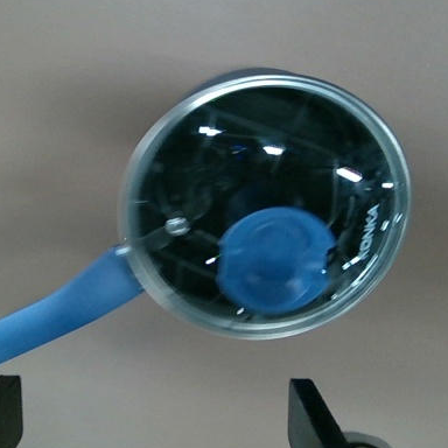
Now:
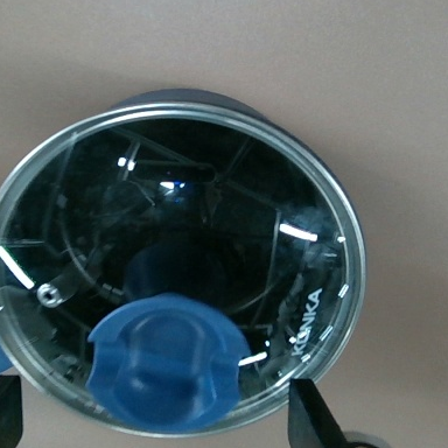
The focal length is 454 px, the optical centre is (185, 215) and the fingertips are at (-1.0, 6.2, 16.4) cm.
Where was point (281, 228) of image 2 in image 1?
[342, 164]
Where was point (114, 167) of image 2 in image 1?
[199, 136]
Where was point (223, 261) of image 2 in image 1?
[299, 195]
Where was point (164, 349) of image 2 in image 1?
[271, 250]
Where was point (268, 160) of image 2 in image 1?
[324, 116]
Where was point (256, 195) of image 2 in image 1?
[316, 145]
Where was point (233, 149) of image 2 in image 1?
[296, 111]
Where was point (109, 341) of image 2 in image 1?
[235, 244]
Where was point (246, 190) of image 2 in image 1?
[308, 142]
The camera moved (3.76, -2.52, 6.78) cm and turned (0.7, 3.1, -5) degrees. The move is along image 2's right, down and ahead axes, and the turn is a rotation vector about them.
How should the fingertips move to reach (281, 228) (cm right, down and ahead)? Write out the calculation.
Same point in image 1: (342, 164)
Lens distortion: small
Corrected for the turn = (342, 164) rotated by (-0.7, -3.1, 5) degrees = (318, 183)
Disparity in y = 183 - 228 = -45 px
Pixels from centre = 183 - 215 = -32 px
Depth = (focal length * move down - pixels from centre * move ahead) / disparity = (454 * (-2.52) - (-32) * 6.78) / (-45) = (-1144.08 - (-216.96)) / (-45) = -927.12 / (-45) = 20.6 cm
Right of the camera = (x - centre x) * depth / focal length = (281 - 185) * 20.6 / 454 = 4.4 cm
Down from the camera = (y - centre y) * depth / focal length = (228 - 215) * 20.6 / 454 = 0.6 cm
From the fingertips = (right, down, depth) - fingertips = (4.4, 0.6, 20.6) - (-1.0, 6.2, 16.4) = (5.4, -5.6, 4.2) cm
Between the fingers? no
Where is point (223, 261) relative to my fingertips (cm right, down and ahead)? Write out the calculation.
Same point in image 1: (299, 195)
Lens distortion: small
Corrected for the turn = (299, 195) rotated by (-0.7, -3.1, 5) degrees = (274, 210)
Disparity in x = 274 - 223 = 51 px
Pixels from centre = 274 - 185 = 89 px
Depth = (focal length * move right - pixels from centre * move ahead) / disparity = (454 * 3.76 - 89 * 6.78) / 51 = (1707.04 - 603.42) / 51 = 1103.62 / 51 = 21.6 cm
Right of the camera = (x - centre x) * depth / focal length = (223 - 185) * 21.6 / 454 = 1.8 cm
Down from the camera = (y - centre y) * depth / focal length = (261 - 215) * 21.6 / 454 = 2.2 cm
From the fingertips = (right, down, depth) - fingertips = (1.8, 2.2, 21.6) - (-1.0, 6.2, 16.4) = (2.8, -4.0, 5.2) cm
Between the fingers? no
